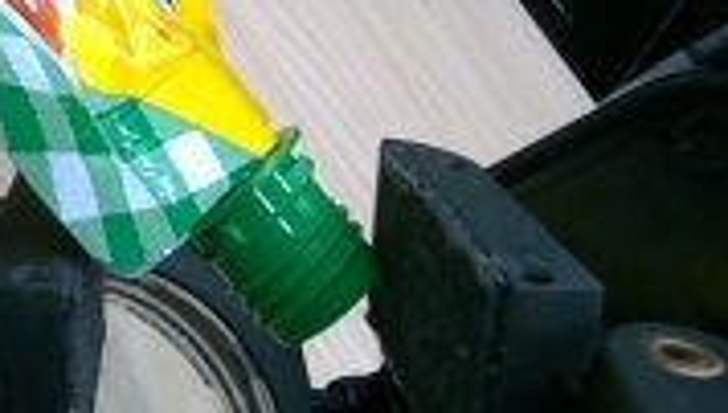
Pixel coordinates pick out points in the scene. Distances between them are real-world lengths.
The segment joining the spot at pixel 451,349 and the spot at pixel 366,108 has a length of 30.6 cm.
The camera depth at the spot at pixel 451,349 is 8.5 cm.
Measured from the camera, the spot at pixel 460,120 sits behind the spot at pixel 492,210 by 34.8 cm.
Depth-wise, the spot at pixel 668,218 exceeds the spot at pixel 202,218 by 3.7 cm.
The spot at pixel 333,47 and the spot at pixel 460,120 sit about 7.7 cm from each other.
The distance separating the spot at pixel 202,218 and the spot at pixel 492,210 is roughly 3.2 cm.
